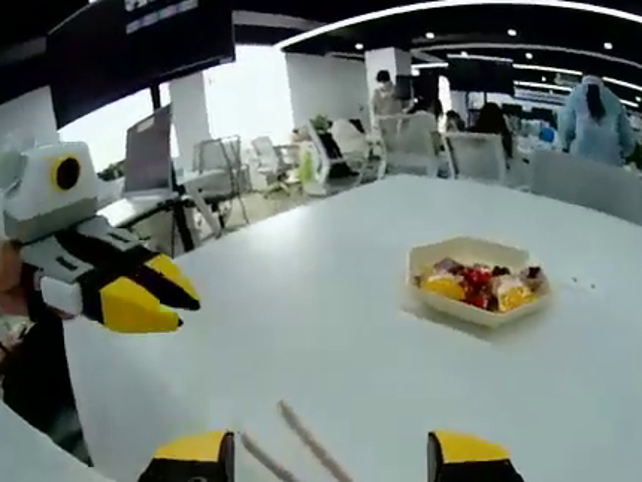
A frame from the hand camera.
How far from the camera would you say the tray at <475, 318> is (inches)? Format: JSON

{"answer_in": 12.2}

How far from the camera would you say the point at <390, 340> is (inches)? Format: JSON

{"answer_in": 12.6}

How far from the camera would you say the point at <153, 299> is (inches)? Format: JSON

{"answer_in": 6.2}

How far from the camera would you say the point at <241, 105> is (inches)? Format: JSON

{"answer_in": 196.7}

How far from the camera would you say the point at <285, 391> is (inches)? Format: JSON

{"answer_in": 10.6}

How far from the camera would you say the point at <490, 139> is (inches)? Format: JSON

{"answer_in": 63.0}

